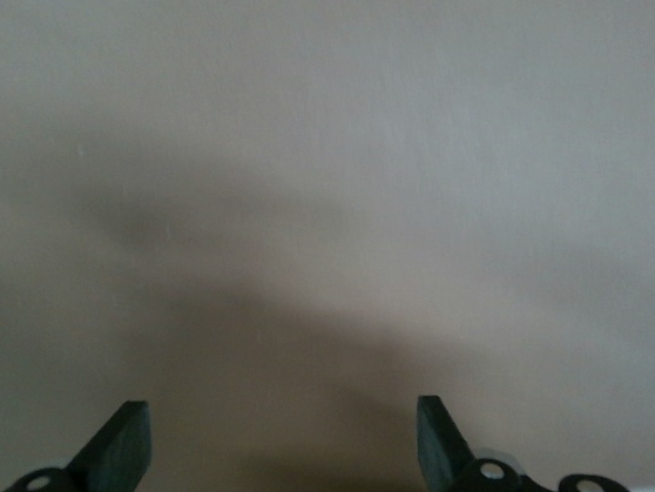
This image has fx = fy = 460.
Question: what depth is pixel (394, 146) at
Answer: 24.6 cm

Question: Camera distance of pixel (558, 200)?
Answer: 25.4 cm

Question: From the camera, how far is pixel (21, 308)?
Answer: 25.7 cm

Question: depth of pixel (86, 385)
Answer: 26.8 cm

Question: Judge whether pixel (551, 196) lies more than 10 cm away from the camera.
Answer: yes

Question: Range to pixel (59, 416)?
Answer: 27.1 cm

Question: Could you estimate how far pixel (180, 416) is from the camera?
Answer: 27.3 cm

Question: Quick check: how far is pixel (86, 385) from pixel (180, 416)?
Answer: 5.9 cm

